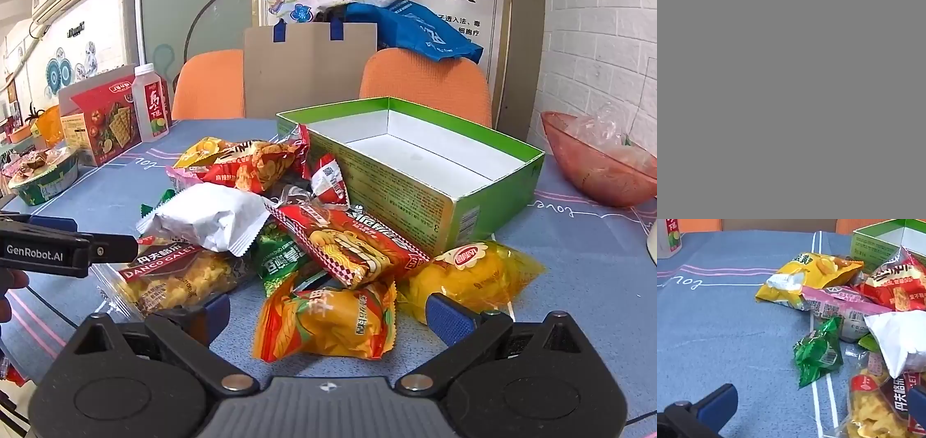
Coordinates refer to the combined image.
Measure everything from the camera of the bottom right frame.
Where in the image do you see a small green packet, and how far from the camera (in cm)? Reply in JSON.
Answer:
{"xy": [818, 354], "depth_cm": 20.0}

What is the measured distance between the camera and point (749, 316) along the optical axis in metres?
0.281

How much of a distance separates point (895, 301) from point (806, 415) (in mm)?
122

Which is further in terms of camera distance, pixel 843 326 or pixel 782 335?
pixel 782 335

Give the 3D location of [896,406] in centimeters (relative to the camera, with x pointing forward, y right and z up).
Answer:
(15.5, 6.7, -5.1)

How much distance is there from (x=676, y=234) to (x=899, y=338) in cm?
42.1

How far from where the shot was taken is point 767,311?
0.289 metres

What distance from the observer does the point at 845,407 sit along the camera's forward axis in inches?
7.49

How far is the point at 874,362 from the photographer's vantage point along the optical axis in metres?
0.189

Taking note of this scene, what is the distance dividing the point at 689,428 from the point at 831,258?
22.7cm

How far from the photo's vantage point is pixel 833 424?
0.179m

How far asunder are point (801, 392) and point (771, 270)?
8.56 inches

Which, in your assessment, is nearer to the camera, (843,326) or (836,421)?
(836,421)

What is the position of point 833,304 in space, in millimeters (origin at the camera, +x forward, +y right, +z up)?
(220, 35, 20)

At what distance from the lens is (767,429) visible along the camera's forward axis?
17.6cm

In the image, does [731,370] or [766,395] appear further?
[731,370]

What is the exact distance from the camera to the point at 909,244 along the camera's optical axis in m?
0.459

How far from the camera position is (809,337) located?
0.699 ft

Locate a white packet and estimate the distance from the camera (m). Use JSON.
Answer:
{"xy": [921, 344], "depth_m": 0.157}
